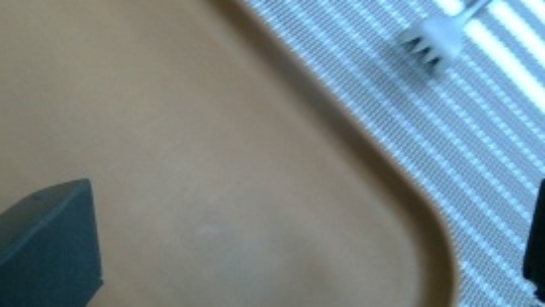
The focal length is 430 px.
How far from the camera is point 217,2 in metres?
0.156

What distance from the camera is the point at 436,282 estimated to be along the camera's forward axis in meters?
0.142

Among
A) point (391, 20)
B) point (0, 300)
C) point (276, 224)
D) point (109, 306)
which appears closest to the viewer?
point (0, 300)

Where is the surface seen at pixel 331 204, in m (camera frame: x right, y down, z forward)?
(0.020, 0.018, 0.146)

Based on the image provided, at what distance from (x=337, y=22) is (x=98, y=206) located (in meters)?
0.117

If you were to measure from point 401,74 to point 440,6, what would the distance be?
0.153 feet

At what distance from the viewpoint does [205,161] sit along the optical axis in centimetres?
13.9

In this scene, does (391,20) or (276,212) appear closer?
(276,212)

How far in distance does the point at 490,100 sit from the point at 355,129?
3.16 inches

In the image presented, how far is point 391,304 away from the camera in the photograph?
14.1 cm

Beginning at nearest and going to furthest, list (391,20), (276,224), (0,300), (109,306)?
(0,300)
(109,306)
(276,224)
(391,20)

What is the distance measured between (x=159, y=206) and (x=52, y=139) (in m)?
0.038

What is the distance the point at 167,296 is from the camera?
0.123m

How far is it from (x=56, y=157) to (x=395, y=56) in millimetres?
134

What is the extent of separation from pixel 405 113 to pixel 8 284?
14.9 cm

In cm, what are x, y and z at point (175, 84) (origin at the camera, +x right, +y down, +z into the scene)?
(-3.2, -2.3, 14.5)

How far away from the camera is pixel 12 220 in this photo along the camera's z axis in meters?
0.070

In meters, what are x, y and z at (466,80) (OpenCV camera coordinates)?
(0.085, -0.032, 0.189)

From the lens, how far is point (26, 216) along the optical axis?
71 millimetres

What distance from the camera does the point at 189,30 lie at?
15.3cm

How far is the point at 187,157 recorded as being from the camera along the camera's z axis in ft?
0.453

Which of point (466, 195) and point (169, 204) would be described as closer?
point (169, 204)

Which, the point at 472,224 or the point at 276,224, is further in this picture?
the point at 472,224
